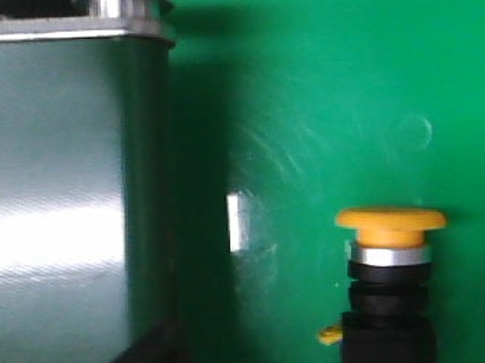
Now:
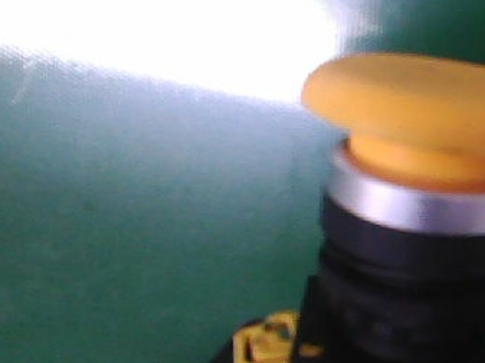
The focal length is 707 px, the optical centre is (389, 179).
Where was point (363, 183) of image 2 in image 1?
moved
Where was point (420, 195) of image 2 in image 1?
moved
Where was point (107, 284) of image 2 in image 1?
out of view
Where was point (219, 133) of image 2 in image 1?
out of view
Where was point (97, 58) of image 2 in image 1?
out of view
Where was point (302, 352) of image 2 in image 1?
on the gripper
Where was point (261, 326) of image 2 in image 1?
on the gripper
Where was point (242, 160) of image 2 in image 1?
out of view
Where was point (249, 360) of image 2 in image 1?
on the gripper
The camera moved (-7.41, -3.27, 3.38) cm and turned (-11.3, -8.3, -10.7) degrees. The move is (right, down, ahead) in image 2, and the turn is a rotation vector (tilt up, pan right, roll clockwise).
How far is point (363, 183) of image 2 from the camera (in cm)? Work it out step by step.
In image 1: it moved, so can't triangulate
Depth ≈ 9.2 cm
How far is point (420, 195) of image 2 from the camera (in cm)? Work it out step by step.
In image 1: it moved, so can't triangulate
Depth ≈ 9.0 cm
